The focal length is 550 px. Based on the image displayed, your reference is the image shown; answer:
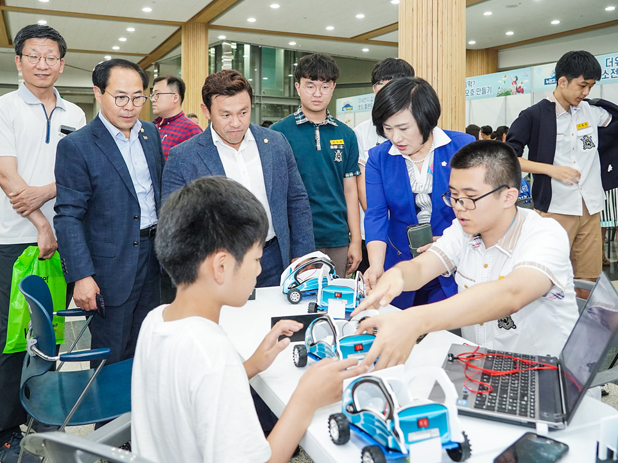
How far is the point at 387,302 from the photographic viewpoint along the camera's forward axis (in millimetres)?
1626

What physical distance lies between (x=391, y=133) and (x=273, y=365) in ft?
3.82

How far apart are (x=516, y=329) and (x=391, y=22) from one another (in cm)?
1149

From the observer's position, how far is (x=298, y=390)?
3.57 feet

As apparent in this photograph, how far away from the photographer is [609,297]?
1.17 metres

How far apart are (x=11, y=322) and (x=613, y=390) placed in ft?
9.99

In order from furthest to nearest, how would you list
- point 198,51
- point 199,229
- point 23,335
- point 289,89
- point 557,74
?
point 289,89 → point 198,51 → point 557,74 → point 23,335 → point 199,229

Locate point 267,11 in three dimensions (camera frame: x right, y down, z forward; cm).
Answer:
(-82, -440, 1082)

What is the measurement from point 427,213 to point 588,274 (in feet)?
5.13

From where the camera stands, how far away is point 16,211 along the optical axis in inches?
92.6

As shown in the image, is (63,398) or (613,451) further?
(63,398)

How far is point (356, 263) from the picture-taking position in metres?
2.96

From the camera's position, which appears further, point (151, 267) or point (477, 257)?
point (151, 267)

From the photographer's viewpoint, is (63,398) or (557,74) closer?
(63,398)

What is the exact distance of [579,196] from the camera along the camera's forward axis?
3173 mm

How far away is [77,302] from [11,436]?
2.36 feet

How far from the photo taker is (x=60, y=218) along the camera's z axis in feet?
7.00

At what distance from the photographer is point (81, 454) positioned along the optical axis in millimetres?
936

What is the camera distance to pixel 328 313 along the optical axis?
1699 mm

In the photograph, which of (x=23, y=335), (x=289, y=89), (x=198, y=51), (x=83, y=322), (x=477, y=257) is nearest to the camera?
(x=477, y=257)

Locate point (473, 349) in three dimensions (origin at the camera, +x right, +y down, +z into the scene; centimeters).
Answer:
(42, 31, 143)

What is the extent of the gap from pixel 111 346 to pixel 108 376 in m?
0.22

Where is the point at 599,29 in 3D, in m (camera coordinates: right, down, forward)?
(6.40, -4.46, 12.12)
